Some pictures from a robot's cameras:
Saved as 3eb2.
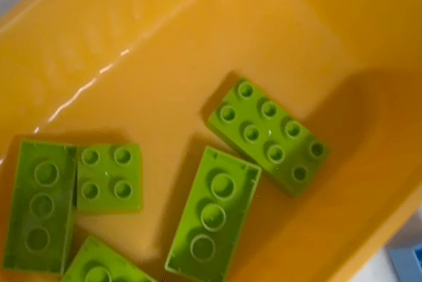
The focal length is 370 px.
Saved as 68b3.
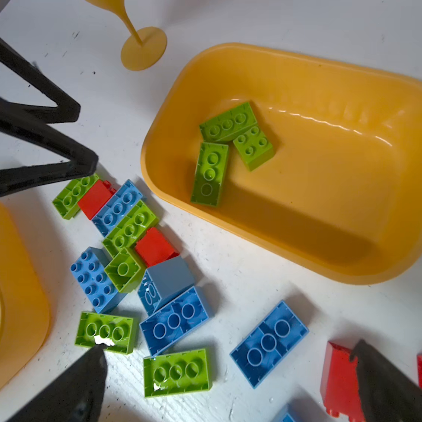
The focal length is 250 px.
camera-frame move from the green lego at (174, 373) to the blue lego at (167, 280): 0.8 centimeters to the left, 8.1 centimeters up and 0.3 centimeters forward
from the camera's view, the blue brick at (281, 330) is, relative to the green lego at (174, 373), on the right.
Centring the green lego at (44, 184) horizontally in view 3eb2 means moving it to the right.
